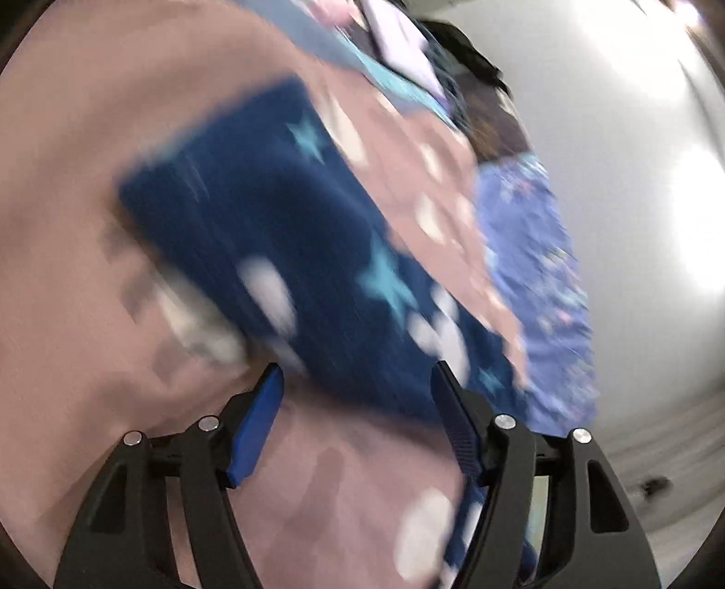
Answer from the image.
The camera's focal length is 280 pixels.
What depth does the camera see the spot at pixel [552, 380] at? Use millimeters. 1064 mm
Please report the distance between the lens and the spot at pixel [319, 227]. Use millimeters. 105 mm
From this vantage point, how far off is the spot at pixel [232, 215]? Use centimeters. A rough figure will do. 8 cm
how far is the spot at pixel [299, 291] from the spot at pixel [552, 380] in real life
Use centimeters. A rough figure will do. 139 cm
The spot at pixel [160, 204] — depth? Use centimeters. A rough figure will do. 7 cm
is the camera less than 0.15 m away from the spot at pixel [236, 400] Yes
